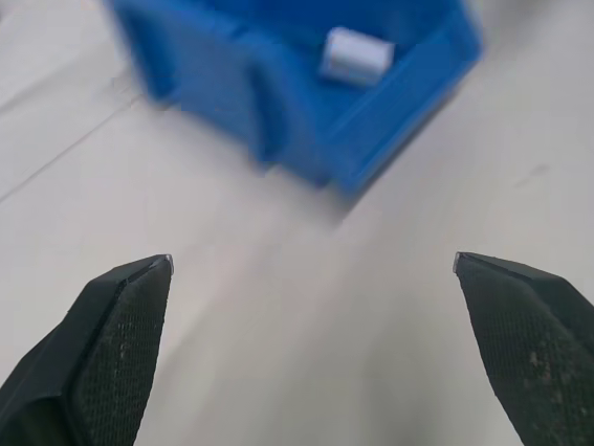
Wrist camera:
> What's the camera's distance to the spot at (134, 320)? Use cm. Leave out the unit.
7.6
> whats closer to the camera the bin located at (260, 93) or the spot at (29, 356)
spot at (29, 356)
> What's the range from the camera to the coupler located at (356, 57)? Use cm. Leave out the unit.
23.4
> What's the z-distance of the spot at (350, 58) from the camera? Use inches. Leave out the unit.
9.3
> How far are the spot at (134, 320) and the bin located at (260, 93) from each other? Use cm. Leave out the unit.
12.6
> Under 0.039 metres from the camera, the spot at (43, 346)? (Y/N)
N
